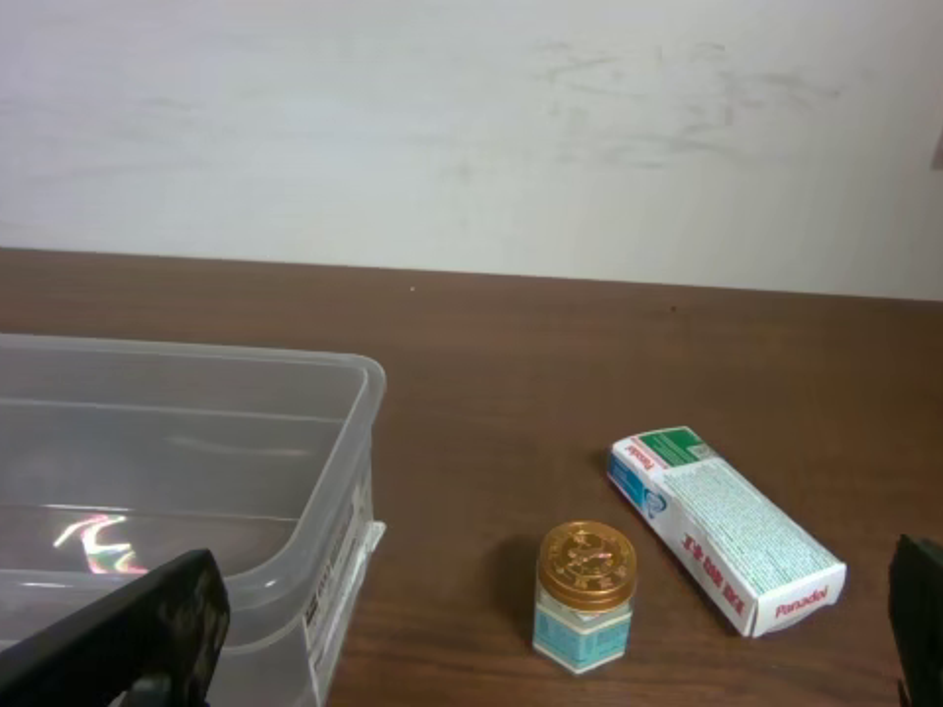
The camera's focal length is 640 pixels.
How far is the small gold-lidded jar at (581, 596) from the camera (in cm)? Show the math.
Real size ≈ 3.7 cm
Edges: (537, 594), (631, 599)
Size in the image = √((631 − 537)² + (599 − 594)²) = 94 px
Depth = focal length × real size / size in the image = 640 × 3.7 / 94 = 25.2 cm
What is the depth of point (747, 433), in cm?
42.0
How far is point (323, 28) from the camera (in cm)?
52.2
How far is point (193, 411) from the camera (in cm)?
29.3
